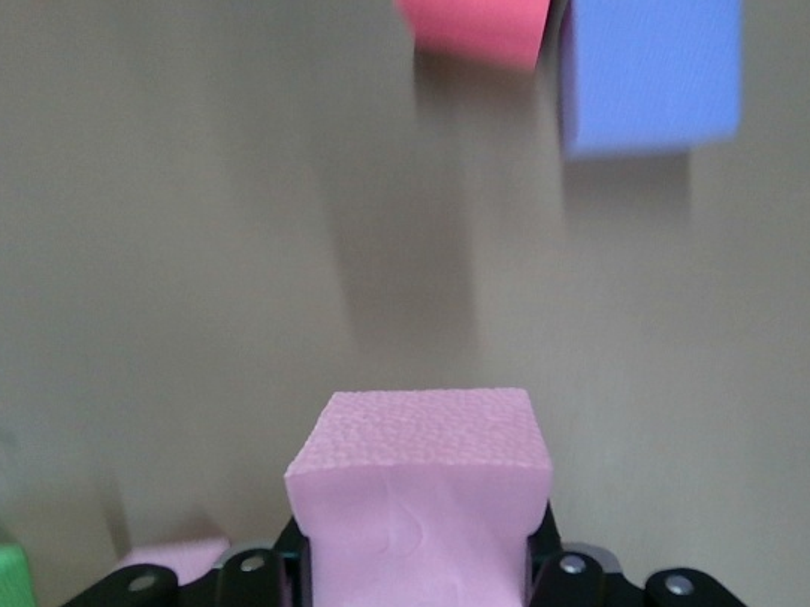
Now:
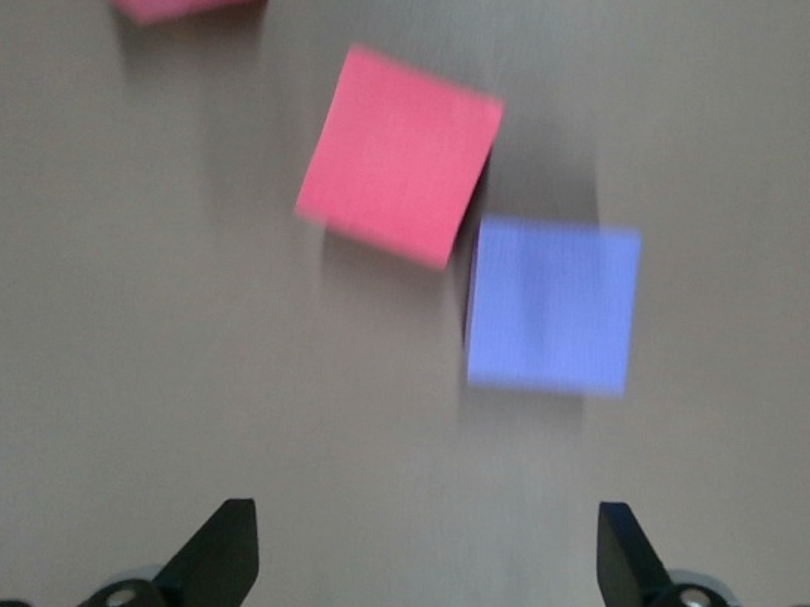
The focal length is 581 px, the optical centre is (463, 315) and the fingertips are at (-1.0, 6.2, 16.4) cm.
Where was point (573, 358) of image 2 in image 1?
[681, 100]
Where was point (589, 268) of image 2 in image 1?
[691, 5]
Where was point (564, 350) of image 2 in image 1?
[671, 95]
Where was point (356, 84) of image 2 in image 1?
out of view
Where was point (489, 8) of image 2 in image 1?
out of view
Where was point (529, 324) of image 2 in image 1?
[635, 74]
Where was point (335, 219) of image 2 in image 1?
out of view
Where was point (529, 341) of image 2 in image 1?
[636, 92]
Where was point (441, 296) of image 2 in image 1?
[534, 99]
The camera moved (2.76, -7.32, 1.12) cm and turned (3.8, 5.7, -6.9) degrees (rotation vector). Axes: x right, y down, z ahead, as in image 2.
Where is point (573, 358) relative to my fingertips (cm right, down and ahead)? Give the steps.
Match in image 1: (681, 100)
Lens distortion: small
Corrected for the turn = (681, 100) rotated by (-3.8, -5.7, 6.9) degrees = (634, 172)
Disparity in y = 172 - 358 = -186 px
Pixels from centre = 172 - 315 = -143 px
Depth = (focal length × move down - pixels from centre × move ahead) / disparity = (581 × (-7.32) - (-143) × 1.12) / (-186) = (-4252.92 - (-160.16)) / (-186) = -4092.76 / (-186) = 22.0 cm
Right of the camera = (x - centre x) × depth / focal length = (573 - 463) × 22.0 / 581 = 4.2 cm
Down from the camera = (y - centre y) × depth / focal length = (358 - 315) × 22.0 / 581 = 1.6 cm
From the fingertips = (right, down, depth) - fingertips = (4.2, 1.6, 22.0) - (-1.0, 6.2, 16.4) = (5.2, -4.6, 5.6) cm
If I closed now, would that point be between the fingertips? no
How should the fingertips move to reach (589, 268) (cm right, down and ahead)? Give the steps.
Match in image 1: (691, 5)
Lens distortion: small
Corrected for the turn = (691, 5) rotated by (-3.8, -5.7, 6.9) degrees = (652, 87)
Disparity in y = 87 - 268 = -181 px
Pixels from centre = 87 - 315 = -228 px
Depth = (focal length × move down - pixels from centre × move ahead) / disparity = (581 × (-7.32) - (-228) × 1.12) / (-181) = (-4252.92 - (-255.36)) / (-181) = -3997.56 / (-181) = 22.1 cm
Right of the camera = (x - centre x) × depth / focal length = (589 - 463) × 22.1 / 581 = 4.8 cm
Down from the camera = (y - centre y) × depth / focal length = (268 - 315) × 22.1 / 581 = -1.8 cm
From the fingertips = (right, down, depth) - fingertips = (4.8, -1.8, 22.1) - (-1.0, 6.2, 16.4) = (5.8, -8.0, 5.7) cm
If I closed now, would that point be between the fingertips? no
